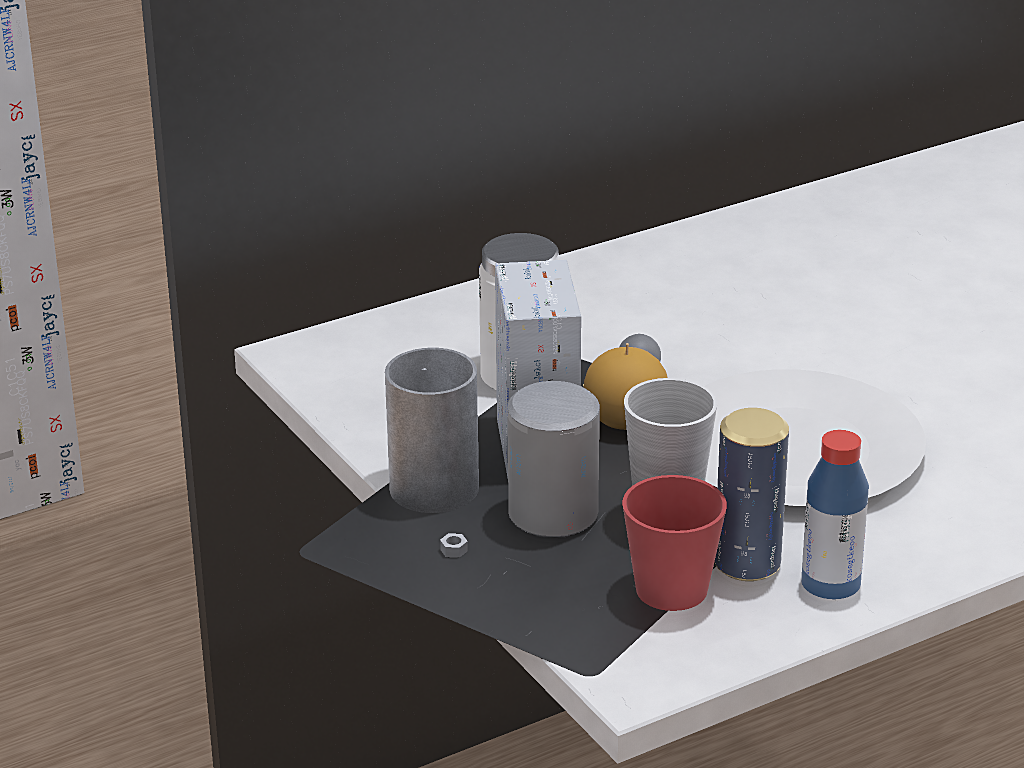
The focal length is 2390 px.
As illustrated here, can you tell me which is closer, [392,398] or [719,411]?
[392,398]

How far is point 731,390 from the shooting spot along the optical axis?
2.115m

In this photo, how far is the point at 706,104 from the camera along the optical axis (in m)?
2.522

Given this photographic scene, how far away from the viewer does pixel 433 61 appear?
231.7 cm

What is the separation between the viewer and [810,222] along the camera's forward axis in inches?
95.30

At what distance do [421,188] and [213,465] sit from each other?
34.8 centimetres

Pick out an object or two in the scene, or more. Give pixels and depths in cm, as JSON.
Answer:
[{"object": "bottle", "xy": [835, 519], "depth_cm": 182.9}, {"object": "can", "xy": [752, 493], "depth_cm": 184.1}]

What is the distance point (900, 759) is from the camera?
2749 millimetres

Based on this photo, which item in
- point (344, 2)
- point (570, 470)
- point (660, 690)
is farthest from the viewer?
point (344, 2)

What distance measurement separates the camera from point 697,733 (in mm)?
2792

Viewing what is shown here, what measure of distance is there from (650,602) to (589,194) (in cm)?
73.4

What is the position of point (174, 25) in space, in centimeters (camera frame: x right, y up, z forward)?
(-30.4, 32.3, 215.3)

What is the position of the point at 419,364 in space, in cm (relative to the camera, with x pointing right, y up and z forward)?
(-7.7, 1.6, 198.3)

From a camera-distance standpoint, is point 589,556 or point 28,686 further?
point 28,686

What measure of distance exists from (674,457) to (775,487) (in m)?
0.093

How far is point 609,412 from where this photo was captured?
6.730 ft

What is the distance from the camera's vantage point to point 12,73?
2.900 meters

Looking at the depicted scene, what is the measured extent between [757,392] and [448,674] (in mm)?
728
